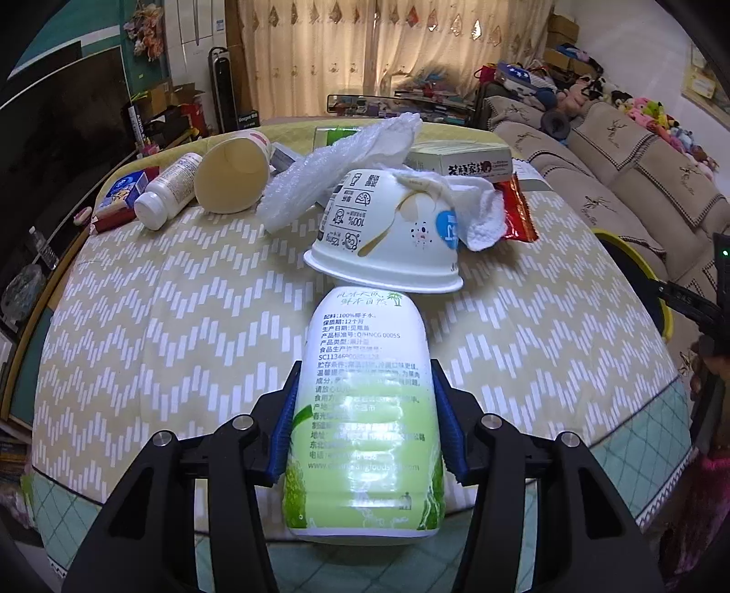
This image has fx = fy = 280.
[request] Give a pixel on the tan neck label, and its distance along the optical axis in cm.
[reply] No tan neck label in view
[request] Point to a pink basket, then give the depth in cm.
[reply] No pink basket in view
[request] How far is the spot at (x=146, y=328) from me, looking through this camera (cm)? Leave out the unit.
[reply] 15.4
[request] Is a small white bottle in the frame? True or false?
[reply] True
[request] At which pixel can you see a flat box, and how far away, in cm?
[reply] (x=461, y=160), 17.7 cm
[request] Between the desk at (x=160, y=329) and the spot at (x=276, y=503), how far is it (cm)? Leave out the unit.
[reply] 13.4
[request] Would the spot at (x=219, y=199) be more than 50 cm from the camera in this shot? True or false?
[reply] False
